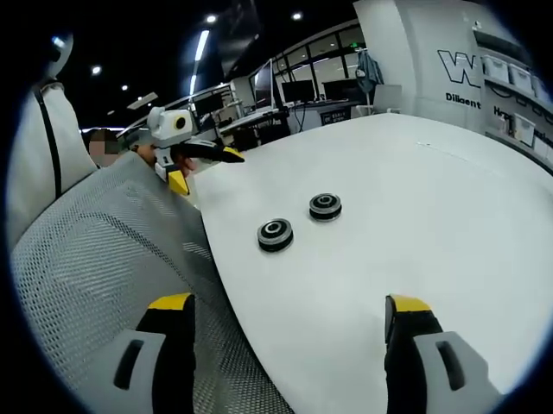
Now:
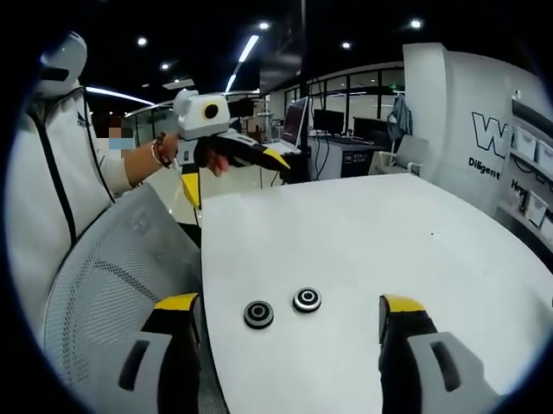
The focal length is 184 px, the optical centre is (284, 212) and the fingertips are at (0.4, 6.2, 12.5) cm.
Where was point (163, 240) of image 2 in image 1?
[157, 202]
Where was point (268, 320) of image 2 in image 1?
[286, 235]
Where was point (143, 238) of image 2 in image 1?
[135, 199]
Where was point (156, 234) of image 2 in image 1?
[149, 197]
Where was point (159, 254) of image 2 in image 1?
[154, 212]
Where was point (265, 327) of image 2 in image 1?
[285, 245]
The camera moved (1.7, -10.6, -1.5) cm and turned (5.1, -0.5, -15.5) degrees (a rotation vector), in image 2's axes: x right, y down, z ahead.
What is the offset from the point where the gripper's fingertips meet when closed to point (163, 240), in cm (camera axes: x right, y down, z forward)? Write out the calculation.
In image 1: (157, 202)
Lens distortion: too large to triangulate
Depth by eye: about 27.6 cm
Right of the camera: about -21.7 cm
Down from the camera: about 5.0 cm
From the fingertips = (right, down, depth) - fingertips = (-21.7, 5.0, 27.6) - (0.4, 6.2, 12.5) = (-22.1, -1.2, 15.1) cm
Would the fingertips close on that exact spot? no
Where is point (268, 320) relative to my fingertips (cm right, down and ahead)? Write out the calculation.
In image 1: (286, 235)
Lens distortion: too large to triangulate
Depth by eye: about 22.3 cm
Right of the camera: about -2.2 cm
Down from the camera: about 15.0 cm
From the fingertips = (right, down, depth) - fingertips = (-2.2, 15.0, 22.3) - (0.4, 6.2, 12.5) = (-2.6, 8.8, 9.8) cm
Would the fingertips close on that exact spot? no
